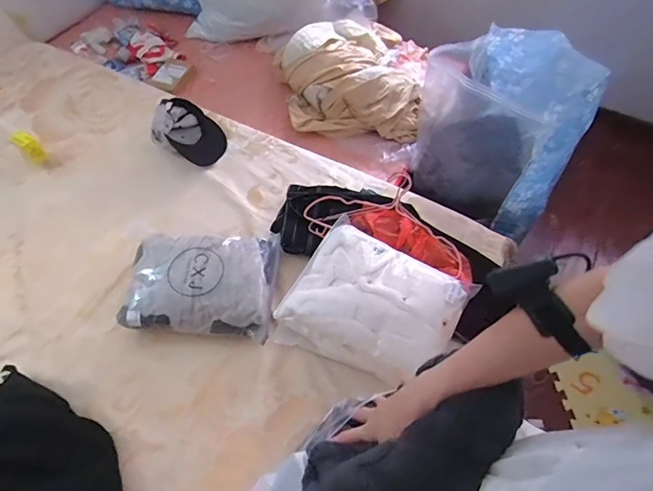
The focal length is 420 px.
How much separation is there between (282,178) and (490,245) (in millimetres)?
655

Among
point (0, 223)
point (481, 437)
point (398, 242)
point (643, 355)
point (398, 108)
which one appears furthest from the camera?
point (398, 108)

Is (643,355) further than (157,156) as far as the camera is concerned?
No

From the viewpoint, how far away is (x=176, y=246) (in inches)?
42.21

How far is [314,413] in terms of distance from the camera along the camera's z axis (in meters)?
0.982

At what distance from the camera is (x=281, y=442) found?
944 mm

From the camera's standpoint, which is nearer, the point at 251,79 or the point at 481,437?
the point at 481,437

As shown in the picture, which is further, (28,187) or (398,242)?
(28,187)

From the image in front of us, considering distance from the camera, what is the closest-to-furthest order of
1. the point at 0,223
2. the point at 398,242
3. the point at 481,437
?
the point at 481,437 < the point at 398,242 < the point at 0,223

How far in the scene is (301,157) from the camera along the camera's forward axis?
54.12 inches

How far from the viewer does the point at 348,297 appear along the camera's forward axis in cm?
92.6

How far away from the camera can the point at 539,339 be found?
0.427 m

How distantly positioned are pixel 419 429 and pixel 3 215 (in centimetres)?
137.1

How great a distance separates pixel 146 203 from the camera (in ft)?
4.245

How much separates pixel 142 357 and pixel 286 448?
404mm

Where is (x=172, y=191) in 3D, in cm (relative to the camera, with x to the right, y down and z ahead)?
(-47.5, -16.6, 130.1)

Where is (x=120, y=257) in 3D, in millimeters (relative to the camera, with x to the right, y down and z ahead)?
(-609, 35, 1241)

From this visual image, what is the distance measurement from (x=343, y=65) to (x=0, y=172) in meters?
1.177

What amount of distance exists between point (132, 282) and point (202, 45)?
1153 mm

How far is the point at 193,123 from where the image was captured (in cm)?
137.1

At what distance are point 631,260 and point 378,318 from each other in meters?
0.634

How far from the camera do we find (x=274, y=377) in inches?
39.56

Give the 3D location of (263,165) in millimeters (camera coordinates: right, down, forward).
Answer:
(-202, -255, 1348)
